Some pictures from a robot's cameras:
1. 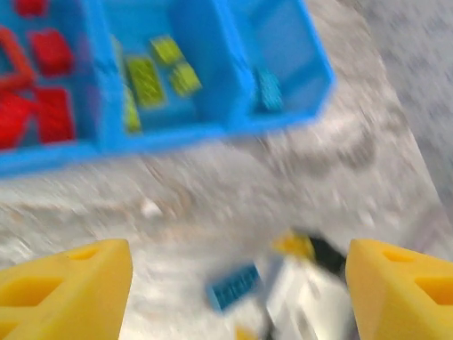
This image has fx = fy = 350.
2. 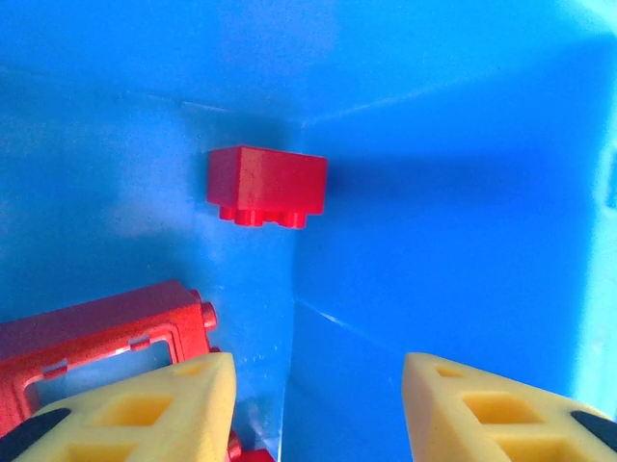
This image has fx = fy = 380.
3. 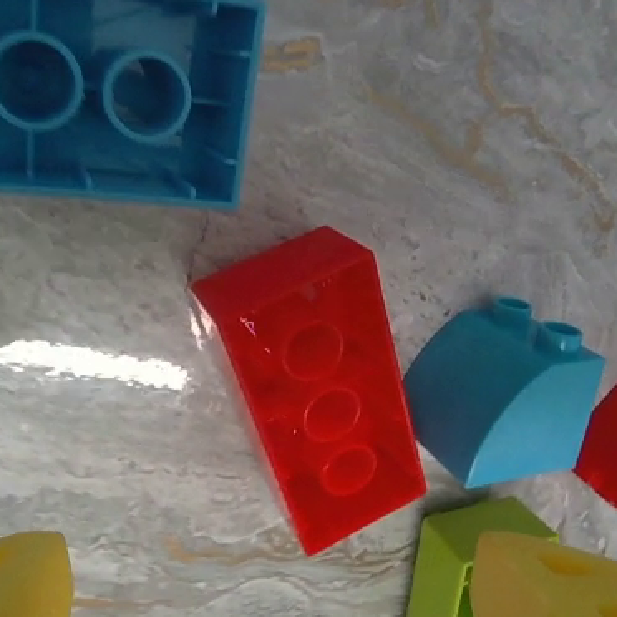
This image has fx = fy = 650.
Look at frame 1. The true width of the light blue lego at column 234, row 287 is 3.1 cm.
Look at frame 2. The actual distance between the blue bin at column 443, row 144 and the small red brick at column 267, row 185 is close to 5.2 cm.
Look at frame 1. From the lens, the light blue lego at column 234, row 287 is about 40.3 cm away.
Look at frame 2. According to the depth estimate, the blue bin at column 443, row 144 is 9.6 cm from the camera.
